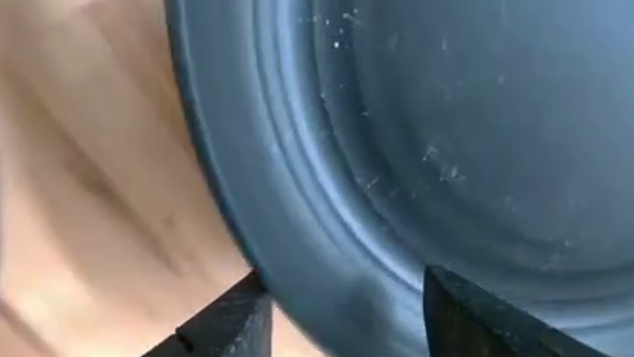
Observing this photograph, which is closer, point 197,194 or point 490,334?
point 490,334

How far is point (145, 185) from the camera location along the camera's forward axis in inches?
4.15

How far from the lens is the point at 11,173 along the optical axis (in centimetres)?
10.0

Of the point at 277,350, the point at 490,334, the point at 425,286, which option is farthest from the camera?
the point at 277,350

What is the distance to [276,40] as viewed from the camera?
98 millimetres

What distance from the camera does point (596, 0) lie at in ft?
0.353

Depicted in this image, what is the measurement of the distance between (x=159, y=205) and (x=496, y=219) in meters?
0.076

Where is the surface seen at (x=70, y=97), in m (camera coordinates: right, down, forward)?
(-0.049, -0.016, 0.099)

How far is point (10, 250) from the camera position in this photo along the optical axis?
0.105 metres

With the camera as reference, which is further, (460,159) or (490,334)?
(460,159)

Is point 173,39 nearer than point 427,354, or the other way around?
point 173,39

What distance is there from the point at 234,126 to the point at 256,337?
39 mm

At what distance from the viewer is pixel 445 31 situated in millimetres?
105

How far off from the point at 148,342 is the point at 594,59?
11.9 cm

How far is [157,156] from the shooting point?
10.4 centimetres

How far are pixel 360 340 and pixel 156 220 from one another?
0.169 feet

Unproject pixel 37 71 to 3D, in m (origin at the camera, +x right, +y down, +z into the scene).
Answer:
(-0.055, -0.021, 0.097)

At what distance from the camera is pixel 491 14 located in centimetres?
10.5

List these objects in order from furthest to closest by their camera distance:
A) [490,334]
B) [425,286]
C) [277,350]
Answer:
[277,350] > [425,286] > [490,334]

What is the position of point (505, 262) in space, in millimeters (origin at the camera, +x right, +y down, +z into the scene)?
(45, 20, 119)

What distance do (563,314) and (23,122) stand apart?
129 mm

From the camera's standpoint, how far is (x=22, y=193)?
101mm

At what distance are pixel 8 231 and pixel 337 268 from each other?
0.233 ft
